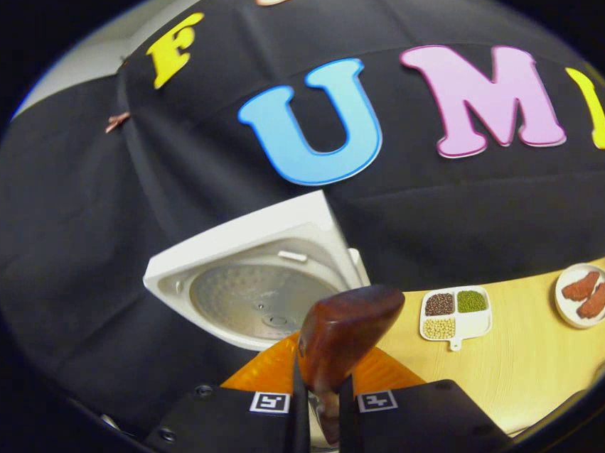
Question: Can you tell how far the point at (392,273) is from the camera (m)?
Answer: 0.578 m

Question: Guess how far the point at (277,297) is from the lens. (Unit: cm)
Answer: 23.1 cm

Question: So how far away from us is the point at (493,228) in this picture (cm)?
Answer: 41.4 cm

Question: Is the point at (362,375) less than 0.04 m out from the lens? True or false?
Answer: false

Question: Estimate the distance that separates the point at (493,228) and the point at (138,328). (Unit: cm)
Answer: 130.2 cm

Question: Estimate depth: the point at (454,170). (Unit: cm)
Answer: 39.6 cm

